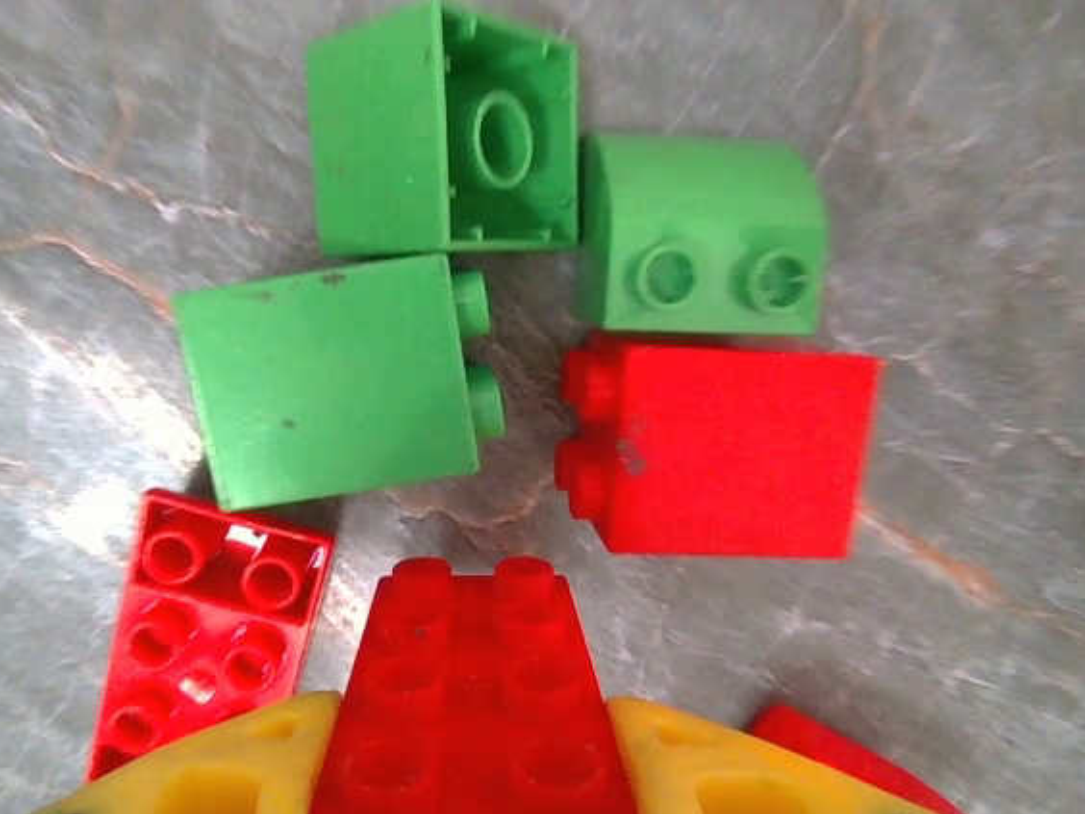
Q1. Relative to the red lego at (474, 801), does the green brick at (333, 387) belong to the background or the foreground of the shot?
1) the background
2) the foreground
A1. 1

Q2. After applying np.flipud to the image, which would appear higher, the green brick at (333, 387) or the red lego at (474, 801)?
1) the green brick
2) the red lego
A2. 2

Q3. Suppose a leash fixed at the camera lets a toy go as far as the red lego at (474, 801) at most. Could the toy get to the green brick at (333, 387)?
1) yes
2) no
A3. 2

